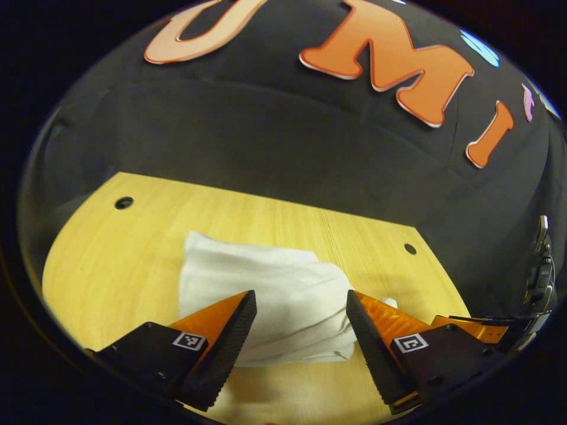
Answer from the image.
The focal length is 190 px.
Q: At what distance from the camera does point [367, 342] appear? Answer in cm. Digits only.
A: 7.1
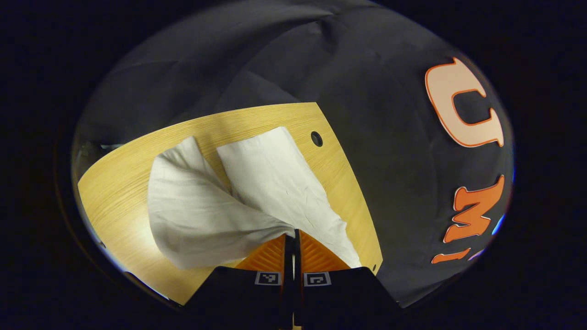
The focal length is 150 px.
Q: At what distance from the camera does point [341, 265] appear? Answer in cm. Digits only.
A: 7.4
